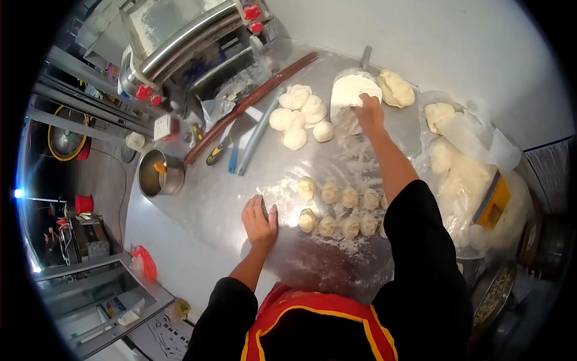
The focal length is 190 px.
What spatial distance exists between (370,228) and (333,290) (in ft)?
0.752

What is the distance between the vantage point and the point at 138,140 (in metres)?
0.589

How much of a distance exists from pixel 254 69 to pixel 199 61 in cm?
20.9

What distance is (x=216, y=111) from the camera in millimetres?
530

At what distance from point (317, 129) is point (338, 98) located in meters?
0.105

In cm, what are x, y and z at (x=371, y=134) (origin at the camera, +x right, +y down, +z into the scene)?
(16.2, -11.1, 38.9)

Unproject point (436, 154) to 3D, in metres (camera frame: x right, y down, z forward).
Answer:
(0.431, -0.092, 0.461)

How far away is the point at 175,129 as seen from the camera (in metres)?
0.531

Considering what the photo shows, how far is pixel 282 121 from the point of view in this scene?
48.7 centimetres

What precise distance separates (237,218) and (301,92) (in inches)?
16.30

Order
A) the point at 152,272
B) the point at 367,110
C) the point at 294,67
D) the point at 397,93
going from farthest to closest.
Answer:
the point at 152,272 > the point at 294,67 > the point at 397,93 > the point at 367,110

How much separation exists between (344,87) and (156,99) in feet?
1.593

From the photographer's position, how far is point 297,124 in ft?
1.611

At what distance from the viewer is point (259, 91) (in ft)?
1.680

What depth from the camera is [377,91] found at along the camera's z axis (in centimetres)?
45.9

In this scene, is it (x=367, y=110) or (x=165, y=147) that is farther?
(x=165, y=147)

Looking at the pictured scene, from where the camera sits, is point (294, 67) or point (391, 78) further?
point (294, 67)

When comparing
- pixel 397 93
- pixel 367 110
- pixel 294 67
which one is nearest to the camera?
pixel 367 110

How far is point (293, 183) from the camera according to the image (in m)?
0.509

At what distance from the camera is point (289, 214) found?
51.2 centimetres

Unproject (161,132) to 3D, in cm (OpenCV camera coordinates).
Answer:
(-48.5, -17.5, 49.4)

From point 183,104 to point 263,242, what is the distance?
0.452m

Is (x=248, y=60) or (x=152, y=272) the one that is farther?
(x=152, y=272)
